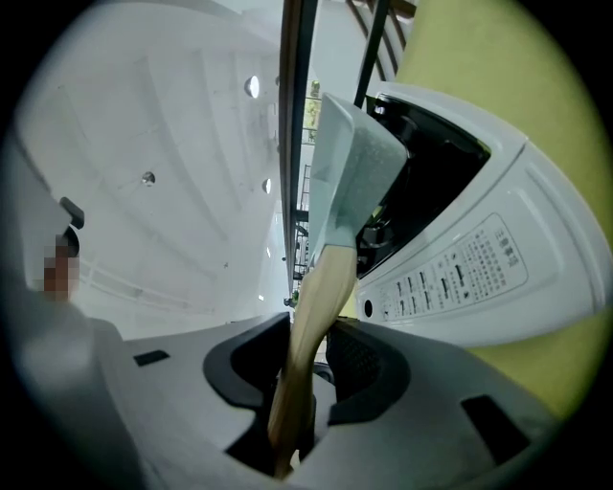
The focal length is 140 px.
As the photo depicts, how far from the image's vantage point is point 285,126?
1.332 ft

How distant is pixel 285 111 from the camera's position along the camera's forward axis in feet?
1.186

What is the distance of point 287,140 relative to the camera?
0.445 meters
